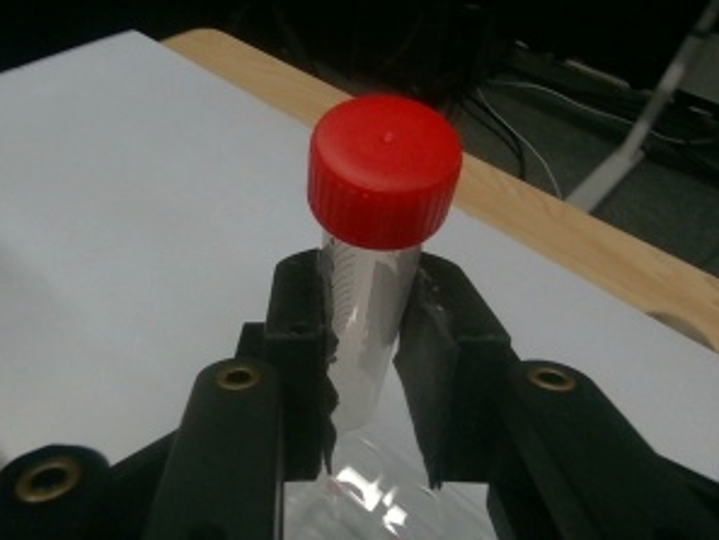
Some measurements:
The red cap seen at <386, 168> sits 2.2 inches from the camera.
The distance between the lens and point <613, 37> is 75.6 inches.
The distance between the camera and point <700, 76> comes out to 56.3 inches.
From the lens, point <444, 18> is about 57.6 inches away.
The depth at point <594, 366> is 12.2 inches.
The camera sees point <219, 110> at a depth of 17.4 inches.
The range from the camera to point <42, 146> is 15.0 inches.
The distance separating the red cap seen at <386, 168> and point <444, 18> is roughly 62.2 inches.
